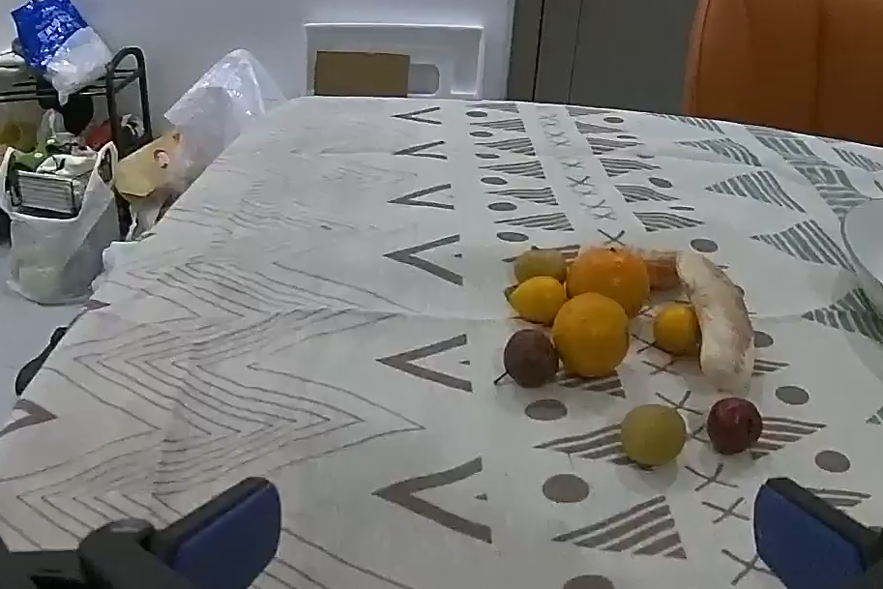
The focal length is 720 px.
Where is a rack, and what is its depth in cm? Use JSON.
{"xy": [128, 67], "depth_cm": 162.3}
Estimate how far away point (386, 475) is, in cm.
26.7
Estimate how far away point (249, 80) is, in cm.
155.1
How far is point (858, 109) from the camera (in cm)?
91.7
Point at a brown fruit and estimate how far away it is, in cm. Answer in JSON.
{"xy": [530, 359], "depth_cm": 31.5}
